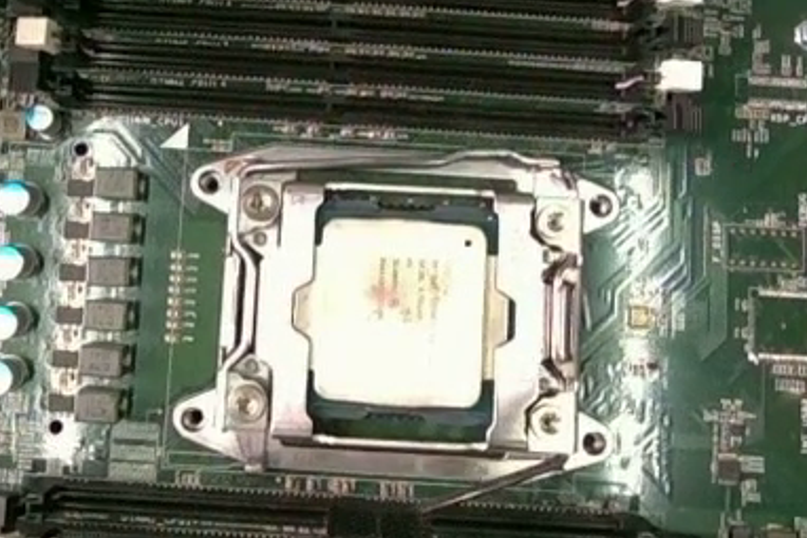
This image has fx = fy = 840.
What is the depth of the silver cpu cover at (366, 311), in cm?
19.6
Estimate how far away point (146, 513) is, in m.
0.191
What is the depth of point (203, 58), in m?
0.203
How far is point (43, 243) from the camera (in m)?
0.201
